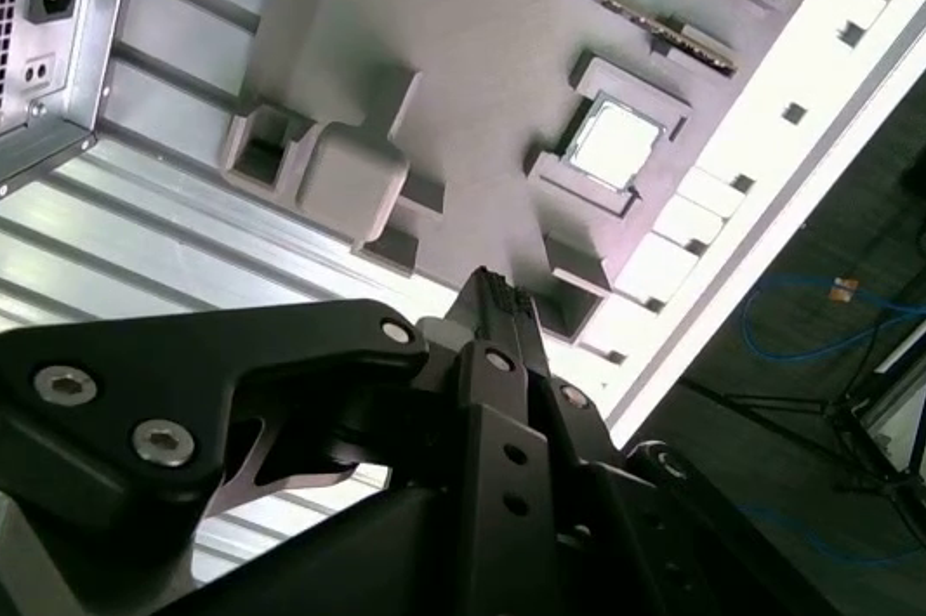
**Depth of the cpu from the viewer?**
0.328 m

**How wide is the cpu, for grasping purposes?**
0.036 m

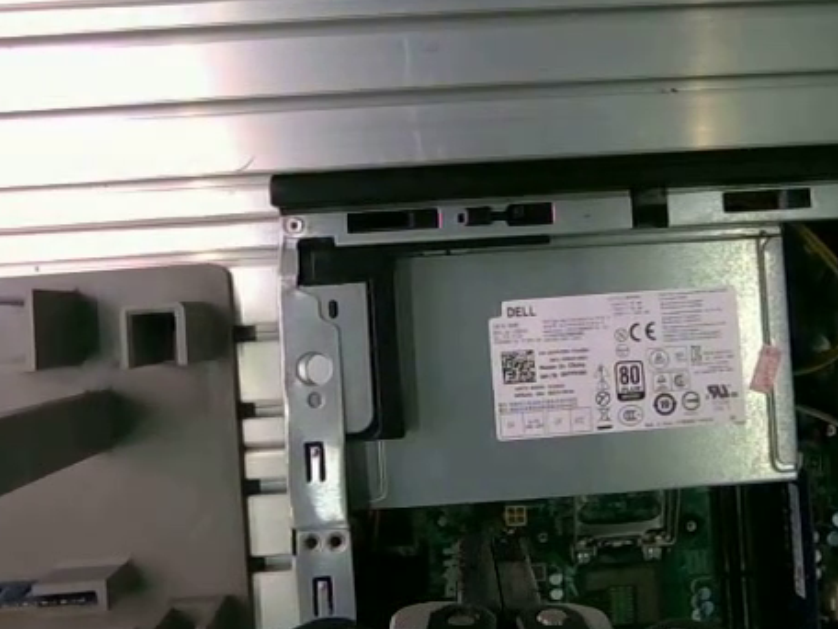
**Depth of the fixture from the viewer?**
0.309 m

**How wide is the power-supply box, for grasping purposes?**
0.078 m

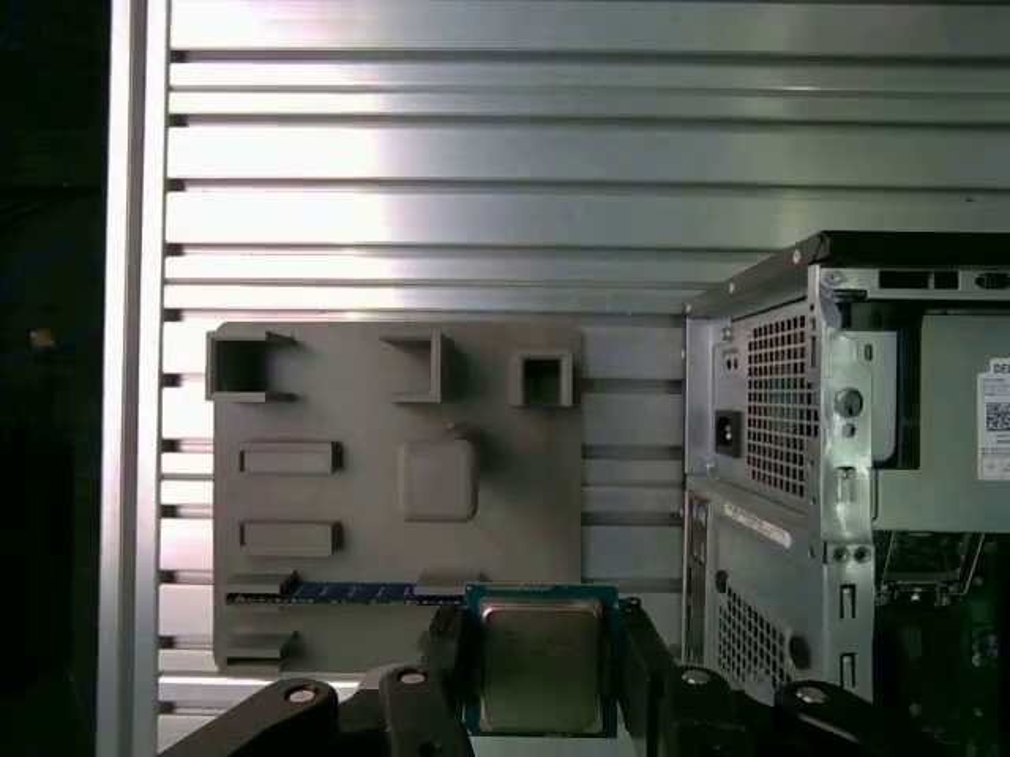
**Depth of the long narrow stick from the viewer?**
0.352 m

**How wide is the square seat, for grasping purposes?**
0.028 m

